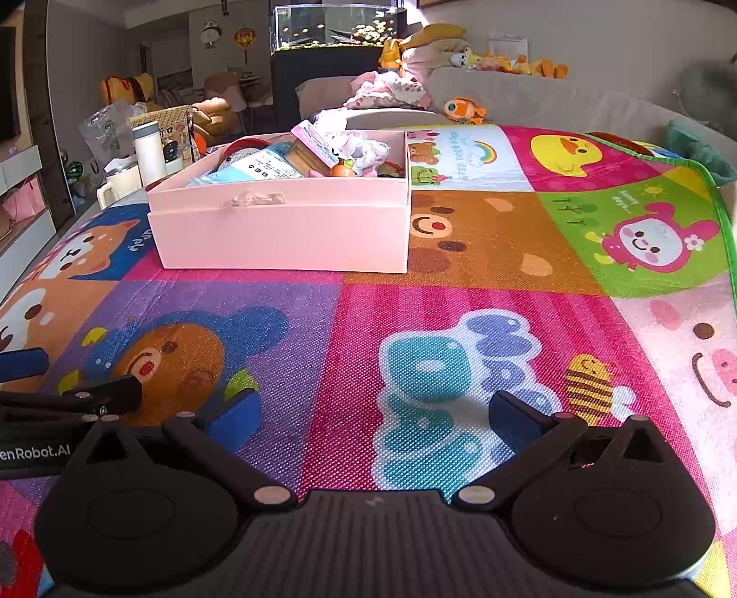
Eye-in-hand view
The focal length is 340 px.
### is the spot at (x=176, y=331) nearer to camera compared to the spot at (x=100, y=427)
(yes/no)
no

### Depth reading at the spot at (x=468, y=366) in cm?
17.1 cm

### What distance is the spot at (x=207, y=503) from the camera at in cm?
4.8 cm

